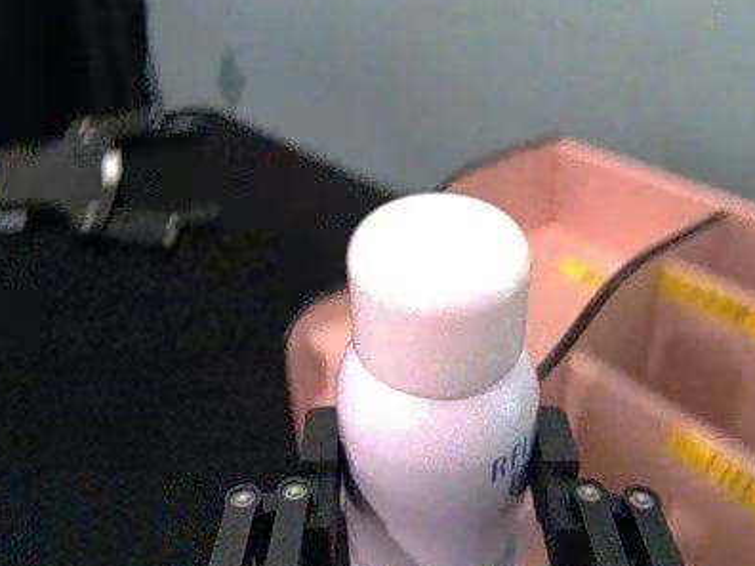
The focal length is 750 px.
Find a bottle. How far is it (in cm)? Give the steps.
Position in the image: (437, 380)
Edge pixels: (339, 398), (536, 385)
Size in pixels = √((536 − 339)² + (398 − 385)²) = 197 px
Actual size ≈ 3.7 cm
Distance from the camera = focal length × actual size / size in pixels = 750 × 3.7 / 197 = 14.1 cm
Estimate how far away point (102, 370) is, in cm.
46.9
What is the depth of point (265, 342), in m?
0.494
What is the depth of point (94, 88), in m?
0.999
